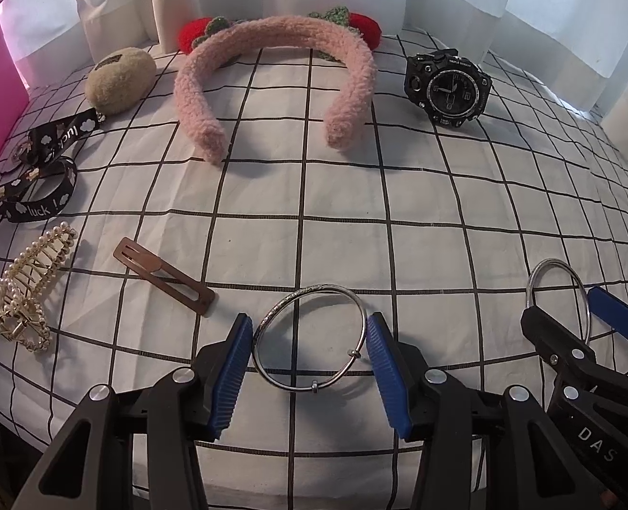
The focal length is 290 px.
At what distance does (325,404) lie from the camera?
11.8 cm

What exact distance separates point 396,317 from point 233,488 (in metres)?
0.113

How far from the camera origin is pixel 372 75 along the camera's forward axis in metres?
0.164

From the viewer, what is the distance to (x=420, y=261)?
0.147 m

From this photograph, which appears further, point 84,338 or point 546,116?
point 546,116

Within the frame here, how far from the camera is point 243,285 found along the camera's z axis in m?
0.138

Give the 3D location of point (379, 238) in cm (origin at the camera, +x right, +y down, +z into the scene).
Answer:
(3.4, -0.8, 15.1)

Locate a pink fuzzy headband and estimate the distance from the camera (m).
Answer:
(261, 36), 0.200 m

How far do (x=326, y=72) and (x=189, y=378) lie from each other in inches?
9.32

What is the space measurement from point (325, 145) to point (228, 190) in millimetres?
66

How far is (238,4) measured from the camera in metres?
0.242

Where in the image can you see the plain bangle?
(548, 267)

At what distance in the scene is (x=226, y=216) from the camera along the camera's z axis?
152 millimetres

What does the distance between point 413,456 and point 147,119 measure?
0.901 ft

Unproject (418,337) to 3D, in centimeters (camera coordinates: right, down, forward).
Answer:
(5.0, 4.0, 13.1)

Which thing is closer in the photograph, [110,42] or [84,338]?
[84,338]

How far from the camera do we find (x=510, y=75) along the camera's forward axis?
0.248m

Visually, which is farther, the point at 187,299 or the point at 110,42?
the point at 110,42

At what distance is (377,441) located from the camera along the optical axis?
11.1 centimetres

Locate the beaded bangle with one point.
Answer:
[268, 313]
